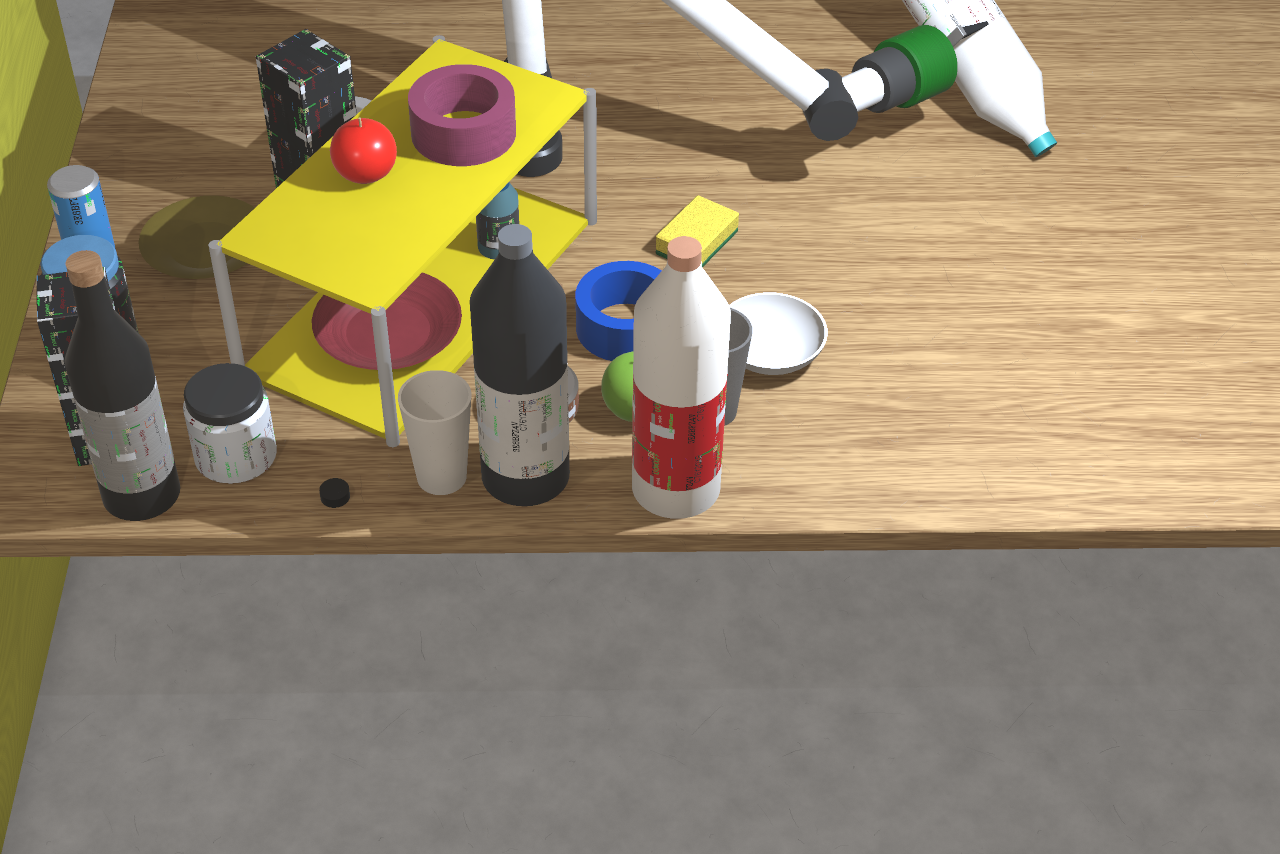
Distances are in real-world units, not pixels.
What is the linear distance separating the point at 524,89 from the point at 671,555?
810 millimetres

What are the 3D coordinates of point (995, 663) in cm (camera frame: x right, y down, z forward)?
(46.2, 30.7, 259.0)

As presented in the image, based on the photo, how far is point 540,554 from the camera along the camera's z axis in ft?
8.889

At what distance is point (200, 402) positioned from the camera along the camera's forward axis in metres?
1.912

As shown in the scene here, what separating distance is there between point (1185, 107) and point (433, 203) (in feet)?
3.206

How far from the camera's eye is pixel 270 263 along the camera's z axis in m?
1.927

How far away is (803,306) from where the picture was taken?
2115 millimetres

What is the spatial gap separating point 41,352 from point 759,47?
82.9 centimetres

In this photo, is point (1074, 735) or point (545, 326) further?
point (1074, 735)

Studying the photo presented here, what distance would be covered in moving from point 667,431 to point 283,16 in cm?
97.2

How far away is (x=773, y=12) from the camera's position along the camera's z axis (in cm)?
254.2

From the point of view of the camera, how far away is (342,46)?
8.137 ft

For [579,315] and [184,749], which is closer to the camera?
[579,315]

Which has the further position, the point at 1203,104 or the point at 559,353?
the point at 1203,104

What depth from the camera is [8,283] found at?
2.420 m

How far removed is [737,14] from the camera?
2139 millimetres

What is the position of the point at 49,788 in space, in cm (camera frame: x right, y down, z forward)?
(-72.3, 44.3, 244.1)
